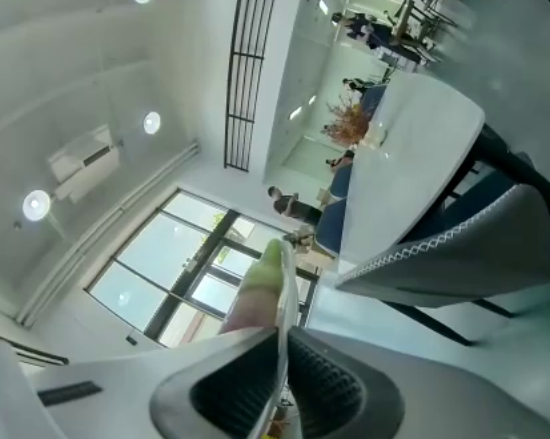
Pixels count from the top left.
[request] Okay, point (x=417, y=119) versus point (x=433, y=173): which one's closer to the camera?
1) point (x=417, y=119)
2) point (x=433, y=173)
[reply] 2
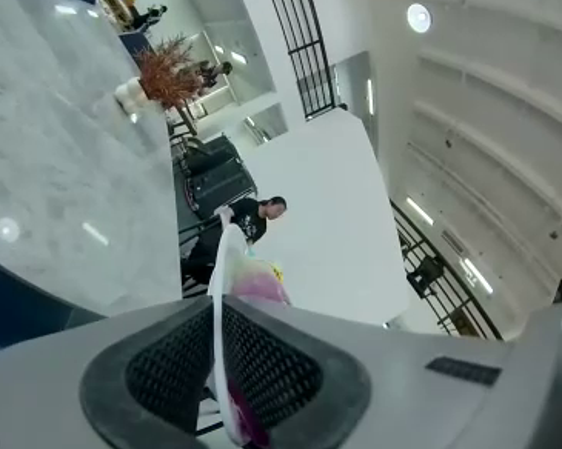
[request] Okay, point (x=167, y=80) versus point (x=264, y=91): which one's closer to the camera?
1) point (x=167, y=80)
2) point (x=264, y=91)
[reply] 1
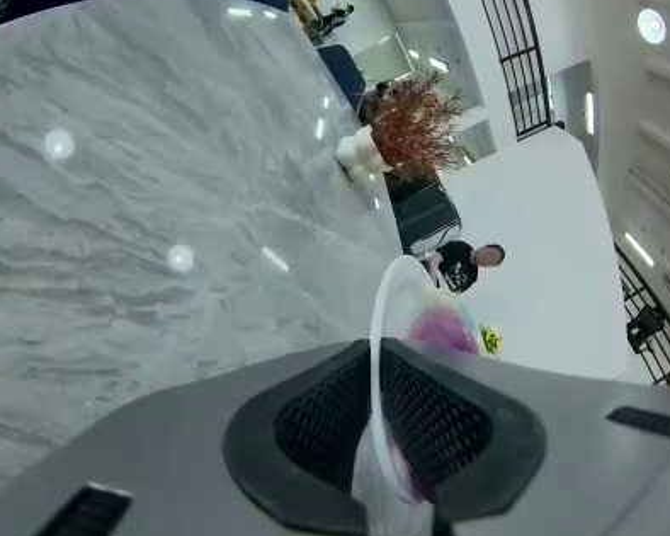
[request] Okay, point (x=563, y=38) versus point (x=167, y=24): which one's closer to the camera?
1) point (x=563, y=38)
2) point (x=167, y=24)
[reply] 2
